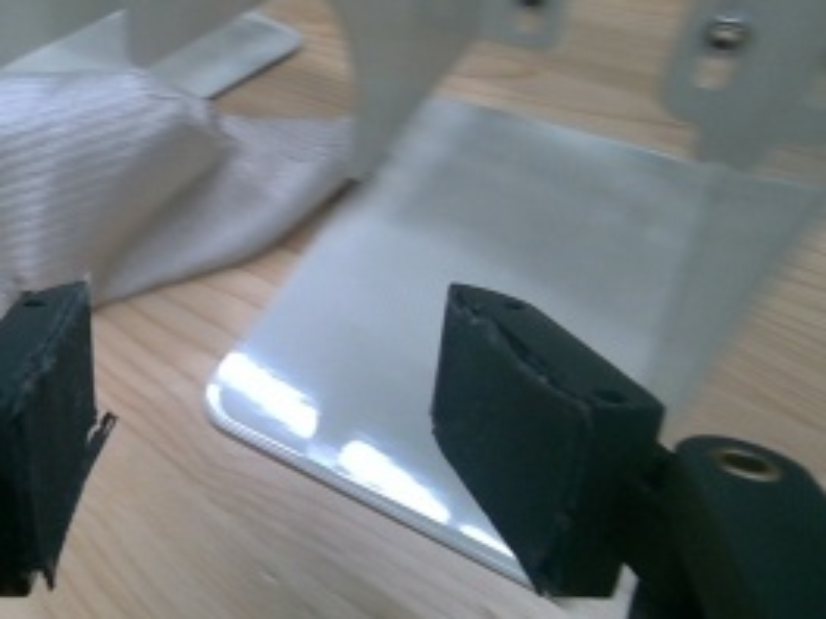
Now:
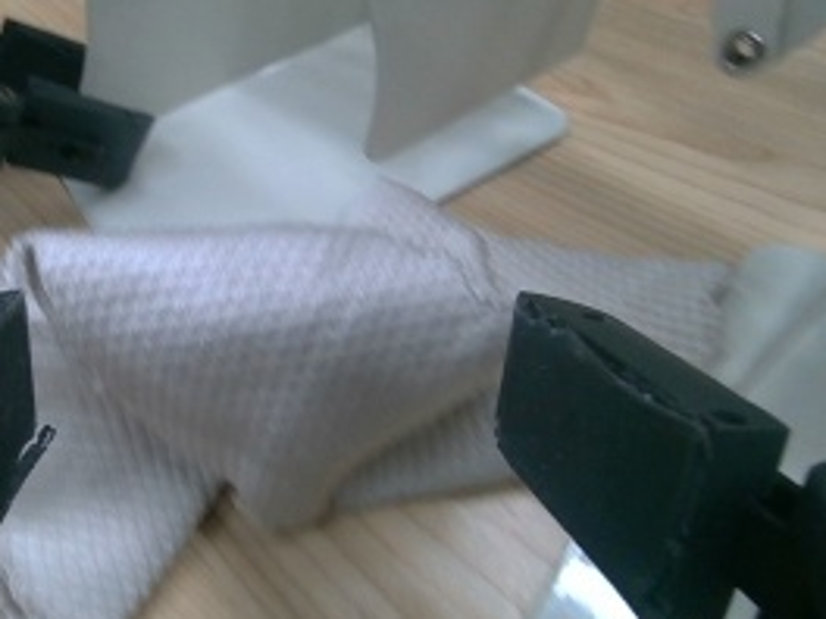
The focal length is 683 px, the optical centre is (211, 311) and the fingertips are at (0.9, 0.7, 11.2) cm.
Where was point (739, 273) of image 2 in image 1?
[410, 120]
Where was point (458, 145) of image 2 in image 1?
[218, 62]
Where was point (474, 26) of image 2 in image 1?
out of view
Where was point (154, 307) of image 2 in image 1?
out of view
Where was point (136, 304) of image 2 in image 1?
out of view
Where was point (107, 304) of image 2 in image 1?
out of view
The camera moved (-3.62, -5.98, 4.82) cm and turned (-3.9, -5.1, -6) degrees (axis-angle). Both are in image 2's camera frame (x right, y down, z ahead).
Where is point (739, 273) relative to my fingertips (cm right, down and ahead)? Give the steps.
Match in image 1: (410, 120)
Lens distortion: small
With the camera's turn undone = (410, 120) rotated by (3.9, 5.1, 6) degrees = (506, 88)
Parallax in x = 506 − 739 = -233 px
Pixels from centre = 506 − 211 = 295 px
Depth = (focal length × move right − pixels from centre × move ahead) ÷ parallax = (683 × (-3.62) − 295 × 4.82) ÷ (-233) = (-2472.46 − 1421.9) ÷ (-233) = -3894.36 ÷ (-233) = 16.7 cm
Right of the camera ≈ 13.1 cm
Down from the camera ≈ -1.0 cm
From the fingertips = (right, down, depth) − fingertips = (13.1, -1.0, 16.7) − (0.9, 0.7, 11.2) = (12.2, -1.7, 5.5) cm
If I closed now, would that point be between the fingertips? no
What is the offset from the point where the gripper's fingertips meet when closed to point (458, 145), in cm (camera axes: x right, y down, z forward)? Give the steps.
Match in image 1: (218, 62)
Lens distortion: small
With the camera's turn undone = (218, 62) rotated by (3.9, 5.1, 6) degrees = (309, 12)
Parallax in x = 309 − 458 = -149 px
Pixels from centre = 309 − 211 = 98 px
Depth = (focal length × move right − pixels from centre × move ahead) ÷ parallax = (683 × (-3.62) − 98 × 4.82) ÷ (-149) = (-2472.46 − 472.36) ÷ (-149) = -2944.82 ÷ (-149) = 19.8 cm
Right of the camera = (x − centre x) × depth ÷ focal length = (458 − 211) × 19.8 ÷ 683 = 7.2 cm
Down from the camera = (y − centre y) × depth ÷ focal length = (145 − 311) × 19.8 ÷ 683 = -4.8 cm
From the fingertips = (right, down, depth) − fingertips = (7.2, -4.8, 19.8) − (0.9, 0.7, 11.2) = (6.3, -5.5, 8.6) cm
If I closed now, would that point be between the fingertips? no
